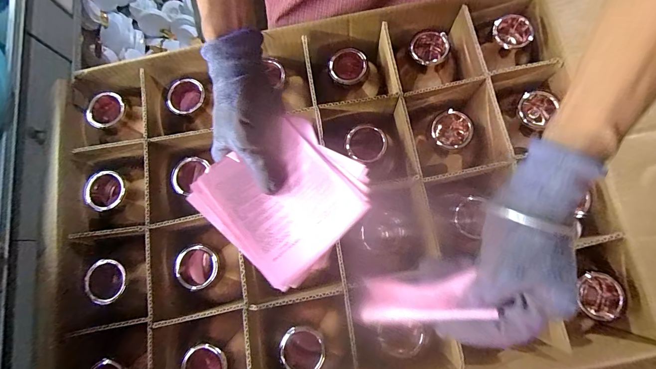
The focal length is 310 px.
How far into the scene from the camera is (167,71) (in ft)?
1.432

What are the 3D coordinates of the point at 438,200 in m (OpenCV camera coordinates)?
(0.156, 0.022, 0.431)

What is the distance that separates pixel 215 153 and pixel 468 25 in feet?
1.230

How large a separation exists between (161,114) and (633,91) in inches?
19.62

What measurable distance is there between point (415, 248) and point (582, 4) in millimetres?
376

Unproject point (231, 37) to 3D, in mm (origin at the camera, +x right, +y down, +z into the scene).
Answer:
(-87, -133, 277)

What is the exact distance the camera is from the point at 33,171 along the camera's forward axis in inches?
20.47

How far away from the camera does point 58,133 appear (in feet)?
1.327

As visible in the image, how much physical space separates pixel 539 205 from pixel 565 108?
0.243 ft

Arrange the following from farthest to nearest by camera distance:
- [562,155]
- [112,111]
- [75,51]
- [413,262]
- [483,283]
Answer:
[75,51] > [112,111] > [413,262] > [483,283] > [562,155]

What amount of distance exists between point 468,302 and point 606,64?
0.190m

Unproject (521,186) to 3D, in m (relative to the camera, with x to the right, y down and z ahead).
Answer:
(0.139, 0.002, 0.220)

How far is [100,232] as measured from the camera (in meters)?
0.378

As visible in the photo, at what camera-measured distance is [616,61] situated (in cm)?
19.9

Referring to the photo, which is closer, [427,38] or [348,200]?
[348,200]

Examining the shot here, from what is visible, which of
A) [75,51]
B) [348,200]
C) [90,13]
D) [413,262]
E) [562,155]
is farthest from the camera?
[90,13]

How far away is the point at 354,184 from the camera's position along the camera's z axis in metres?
0.273

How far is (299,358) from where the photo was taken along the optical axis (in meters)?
0.367

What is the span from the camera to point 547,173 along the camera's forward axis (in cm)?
20.6

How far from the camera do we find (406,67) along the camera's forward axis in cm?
44.9

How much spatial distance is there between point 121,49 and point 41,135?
1.513 feet

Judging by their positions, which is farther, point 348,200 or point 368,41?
point 368,41

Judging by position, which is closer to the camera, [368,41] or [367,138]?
[367,138]
